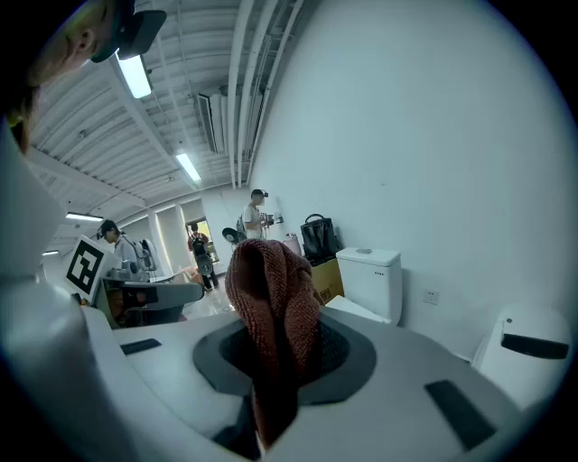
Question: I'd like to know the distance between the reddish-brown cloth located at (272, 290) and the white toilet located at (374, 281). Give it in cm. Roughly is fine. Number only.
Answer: 70

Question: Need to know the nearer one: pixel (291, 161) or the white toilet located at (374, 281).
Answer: white toilet located at (374, 281)

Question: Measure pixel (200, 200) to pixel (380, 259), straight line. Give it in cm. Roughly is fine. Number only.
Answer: 436

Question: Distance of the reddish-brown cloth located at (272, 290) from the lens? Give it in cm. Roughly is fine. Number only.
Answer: 8

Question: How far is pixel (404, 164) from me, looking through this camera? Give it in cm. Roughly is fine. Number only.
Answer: 48

